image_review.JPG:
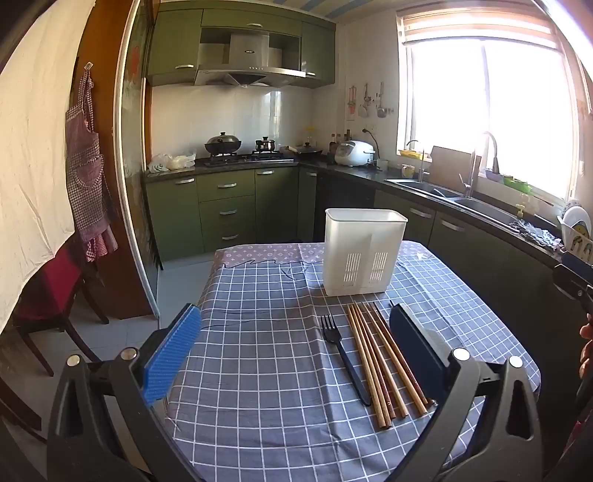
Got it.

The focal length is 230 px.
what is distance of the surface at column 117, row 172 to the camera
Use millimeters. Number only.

815

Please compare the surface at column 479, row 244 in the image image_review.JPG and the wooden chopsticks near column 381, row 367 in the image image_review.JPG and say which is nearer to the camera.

wooden chopsticks near column 381, row 367 in the image image_review.JPG

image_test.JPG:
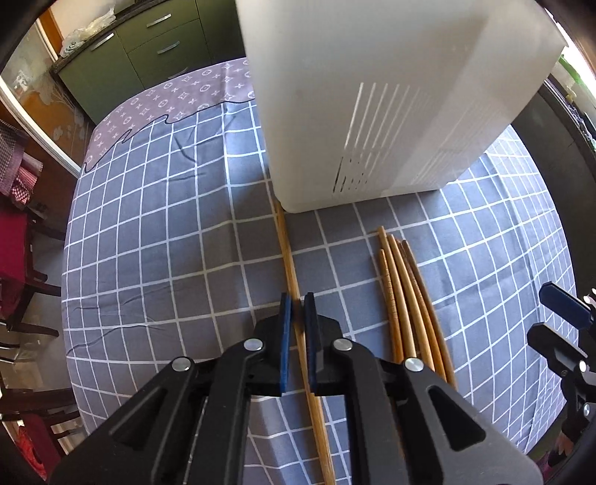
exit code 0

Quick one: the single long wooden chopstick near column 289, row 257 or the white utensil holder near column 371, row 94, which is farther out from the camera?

single long wooden chopstick

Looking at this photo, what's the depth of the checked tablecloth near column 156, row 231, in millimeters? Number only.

144

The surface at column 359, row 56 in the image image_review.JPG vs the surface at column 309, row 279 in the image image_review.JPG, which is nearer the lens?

surface at column 309, row 279 in the image image_review.JPG

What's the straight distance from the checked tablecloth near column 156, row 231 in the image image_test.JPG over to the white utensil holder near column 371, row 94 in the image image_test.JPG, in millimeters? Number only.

156

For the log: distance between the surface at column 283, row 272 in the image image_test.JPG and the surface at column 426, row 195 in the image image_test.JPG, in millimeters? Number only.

120

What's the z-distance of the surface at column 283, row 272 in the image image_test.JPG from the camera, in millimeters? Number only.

135

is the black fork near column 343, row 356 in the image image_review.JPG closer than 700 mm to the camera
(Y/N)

Y

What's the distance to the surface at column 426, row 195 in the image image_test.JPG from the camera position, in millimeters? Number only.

151

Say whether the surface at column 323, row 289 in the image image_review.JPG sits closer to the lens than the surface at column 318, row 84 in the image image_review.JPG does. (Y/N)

Y

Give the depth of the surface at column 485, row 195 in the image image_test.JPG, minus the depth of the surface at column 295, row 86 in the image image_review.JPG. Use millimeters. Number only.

-1925

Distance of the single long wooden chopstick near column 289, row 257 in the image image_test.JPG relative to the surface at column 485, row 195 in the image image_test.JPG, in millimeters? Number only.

184

